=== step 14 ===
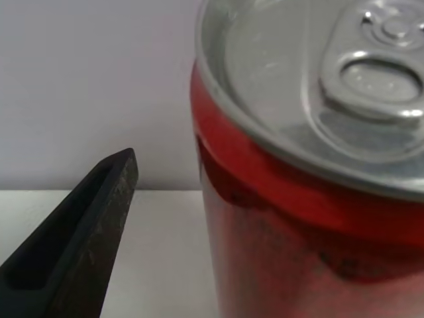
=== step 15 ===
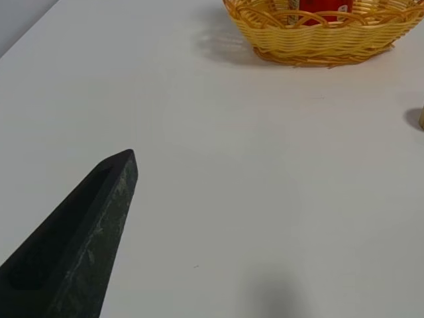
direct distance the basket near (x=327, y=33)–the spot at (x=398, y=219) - 16.9 cm
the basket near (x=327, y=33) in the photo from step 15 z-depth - 33.4 cm
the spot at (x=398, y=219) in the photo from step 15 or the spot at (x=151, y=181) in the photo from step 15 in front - The spot at (x=398, y=219) in the photo from step 15
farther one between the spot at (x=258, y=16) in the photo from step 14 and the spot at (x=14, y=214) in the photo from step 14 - The spot at (x=14, y=214) in the photo from step 14
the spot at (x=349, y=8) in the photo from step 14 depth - 14.8 cm
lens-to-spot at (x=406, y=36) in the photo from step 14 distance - 15.2 cm
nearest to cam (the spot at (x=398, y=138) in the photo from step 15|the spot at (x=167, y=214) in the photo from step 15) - The spot at (x=167, y=214) in the photo from step 15
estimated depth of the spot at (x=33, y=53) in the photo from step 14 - 17.0 cm
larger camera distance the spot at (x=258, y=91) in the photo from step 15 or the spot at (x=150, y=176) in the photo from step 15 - The spot at (x=258, y=91) in the photo from step 15
